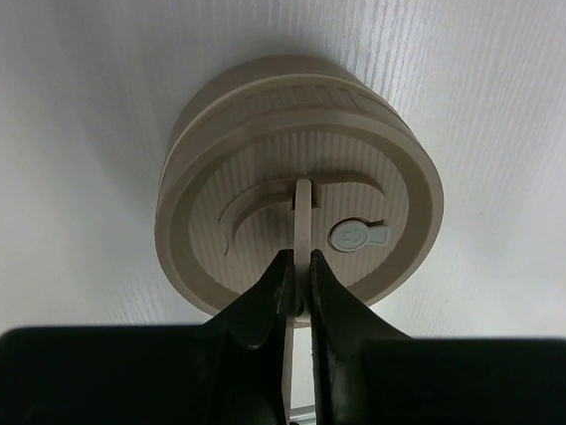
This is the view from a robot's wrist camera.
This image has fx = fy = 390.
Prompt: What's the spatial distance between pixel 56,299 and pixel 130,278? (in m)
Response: ~0.047 m

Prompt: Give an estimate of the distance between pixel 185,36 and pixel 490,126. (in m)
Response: ~0.172 m

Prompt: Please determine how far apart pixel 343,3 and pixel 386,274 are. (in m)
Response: ~0.121 m

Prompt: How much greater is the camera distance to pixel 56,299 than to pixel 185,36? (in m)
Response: ~0.075 m

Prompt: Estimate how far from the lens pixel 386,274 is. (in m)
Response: ~0.175 m

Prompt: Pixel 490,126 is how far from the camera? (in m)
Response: ~0.218 m

